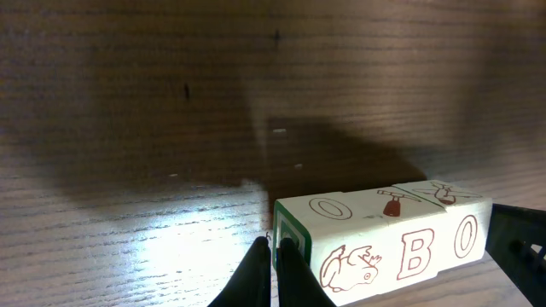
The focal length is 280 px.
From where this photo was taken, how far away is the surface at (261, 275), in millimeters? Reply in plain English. Relative to the camera, the surface at (261, 275) sits at a depth of 71 mm.
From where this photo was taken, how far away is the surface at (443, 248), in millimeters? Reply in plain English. Relative to the camera, the surface at (443, 248) sits at a depth of 109 mm.
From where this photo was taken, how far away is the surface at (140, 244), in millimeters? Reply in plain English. Relative to the camera, the surface at (140, 244) sits at a depth of 107 mm.
